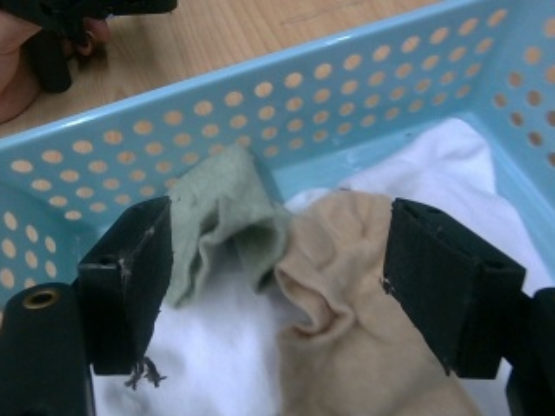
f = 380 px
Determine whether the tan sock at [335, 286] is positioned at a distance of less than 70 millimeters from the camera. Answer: No.
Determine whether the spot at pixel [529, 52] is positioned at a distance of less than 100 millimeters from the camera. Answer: No.
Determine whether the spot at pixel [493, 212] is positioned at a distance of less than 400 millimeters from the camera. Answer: Yes.
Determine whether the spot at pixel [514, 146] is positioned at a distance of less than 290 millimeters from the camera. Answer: Yes.
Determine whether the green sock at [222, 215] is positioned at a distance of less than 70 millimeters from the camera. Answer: No.
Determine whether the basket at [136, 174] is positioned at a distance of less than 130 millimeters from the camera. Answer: No.
